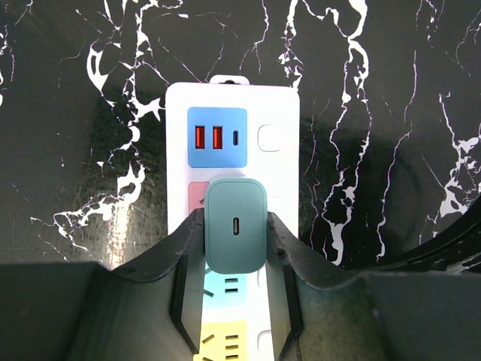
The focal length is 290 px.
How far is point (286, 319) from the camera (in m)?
0.083
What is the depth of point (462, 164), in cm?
23.3
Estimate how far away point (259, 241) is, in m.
0.129
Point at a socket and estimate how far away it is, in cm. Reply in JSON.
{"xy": [272, 189], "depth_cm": 17.4}
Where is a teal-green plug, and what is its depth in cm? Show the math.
Location: (234, 201)
Edge pixels: (235, 177), (235, 273)
Size in the image = 273 - 177 = 96 px
Real size ≈ 4.2 cm
Distance = focal length * real size / size in the image = 290 * 4.2 / 96 = 12.7 cm
